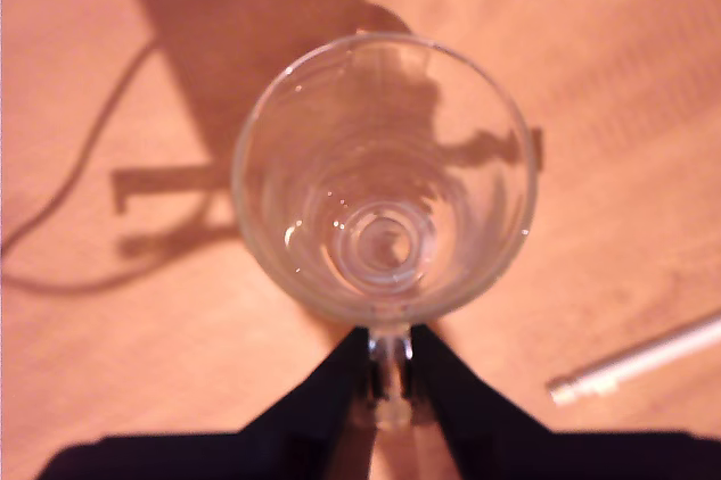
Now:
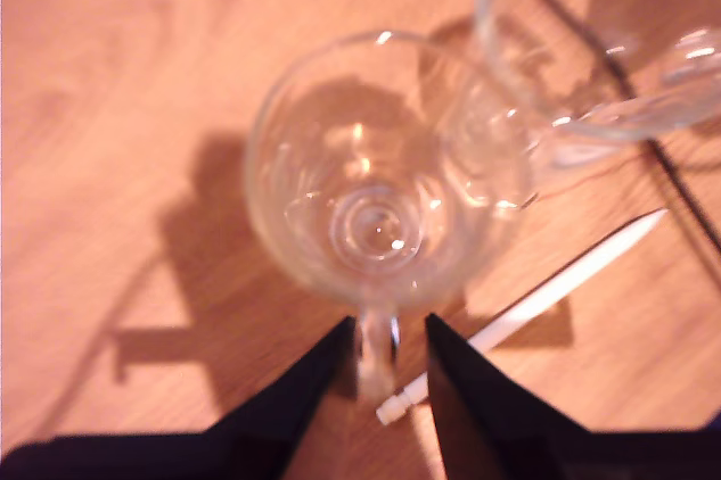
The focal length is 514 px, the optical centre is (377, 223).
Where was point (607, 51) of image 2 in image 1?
out of view
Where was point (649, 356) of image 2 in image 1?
out of view
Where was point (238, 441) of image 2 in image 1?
on the gripper
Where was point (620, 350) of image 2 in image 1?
out of view
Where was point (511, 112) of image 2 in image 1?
out of view
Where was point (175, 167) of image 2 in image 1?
hidden
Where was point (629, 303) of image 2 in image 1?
out of view
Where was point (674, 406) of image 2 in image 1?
out of view
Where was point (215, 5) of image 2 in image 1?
out of view
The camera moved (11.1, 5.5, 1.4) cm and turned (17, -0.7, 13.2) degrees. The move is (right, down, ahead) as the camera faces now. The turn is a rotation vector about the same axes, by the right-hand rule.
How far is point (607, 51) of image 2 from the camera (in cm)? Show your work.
Match in image 1: out of view, so can't triangulate
Depth ≈ 24.0 cm
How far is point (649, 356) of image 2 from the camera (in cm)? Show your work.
Match in image 1: out of view, so can't triangulate
Depth ≈ 21.8 cm
